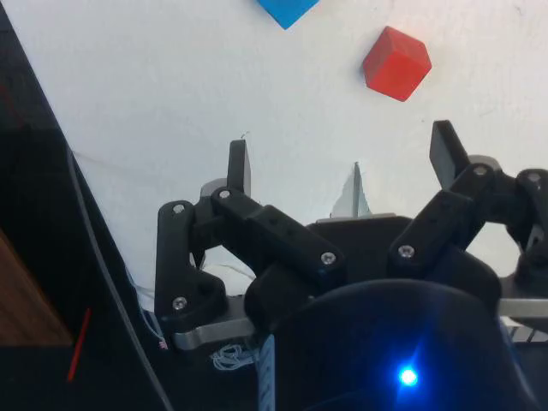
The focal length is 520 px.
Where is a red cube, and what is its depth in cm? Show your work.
Pixel: (396, 64)
Edge pixels: (379, 92), (413, 38)
Apparent size = √((413 - 379)² + (92 - 38)²) = 64 px
Real size ≈ 6.6 cm
Distance from the camera = focal length × real size / apparent size = 520 × 6.6 / 64 = 53.6 cm
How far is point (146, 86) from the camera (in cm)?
62.5
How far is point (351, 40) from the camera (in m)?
0.573
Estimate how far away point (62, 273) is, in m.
1.300
